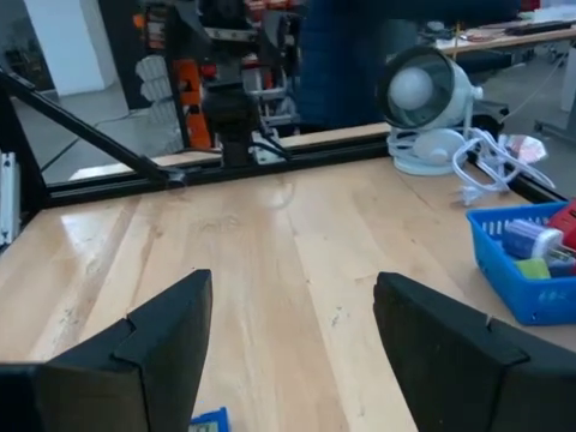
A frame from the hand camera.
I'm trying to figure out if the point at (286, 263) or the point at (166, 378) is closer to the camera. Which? The point at (166, 378).
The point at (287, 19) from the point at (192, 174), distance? Around 30.6 cm.
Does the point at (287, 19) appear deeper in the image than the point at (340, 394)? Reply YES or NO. YES.
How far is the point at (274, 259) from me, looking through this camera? Around 46.0 cm.
